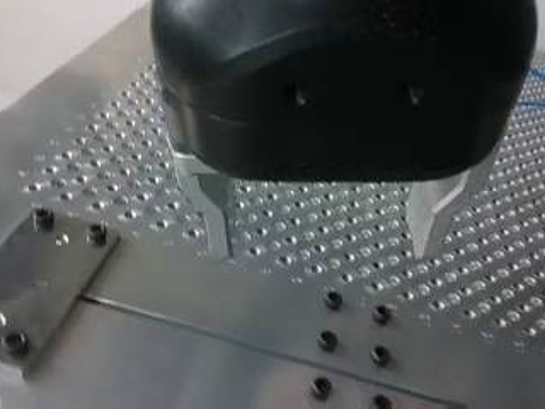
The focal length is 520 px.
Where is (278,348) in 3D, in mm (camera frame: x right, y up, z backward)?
(3, -75, -268)

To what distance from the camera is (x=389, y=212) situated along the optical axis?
0.386 metres

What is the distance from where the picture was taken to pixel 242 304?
0.286 meters

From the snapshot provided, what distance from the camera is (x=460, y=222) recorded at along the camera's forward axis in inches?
15.58

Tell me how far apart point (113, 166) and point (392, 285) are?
0.202 meters

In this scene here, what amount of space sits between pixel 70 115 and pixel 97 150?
4.9 centimetres

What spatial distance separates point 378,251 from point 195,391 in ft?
0.533

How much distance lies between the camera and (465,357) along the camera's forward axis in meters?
0.291

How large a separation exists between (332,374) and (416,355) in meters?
0.054

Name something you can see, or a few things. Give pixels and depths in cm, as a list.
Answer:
- table [516,282]: 35.4 cm

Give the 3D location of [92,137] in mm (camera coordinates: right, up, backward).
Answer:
(-128, 48, -376)

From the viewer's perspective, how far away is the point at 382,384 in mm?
265

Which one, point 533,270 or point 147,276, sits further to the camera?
point 533,270

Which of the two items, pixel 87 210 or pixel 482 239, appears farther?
pixel 482 239

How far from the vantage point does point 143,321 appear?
26.3 cm

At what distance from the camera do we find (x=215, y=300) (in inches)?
11.15

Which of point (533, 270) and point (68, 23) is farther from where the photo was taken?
point (68, 23)

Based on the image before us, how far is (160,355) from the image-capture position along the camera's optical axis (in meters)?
0.250
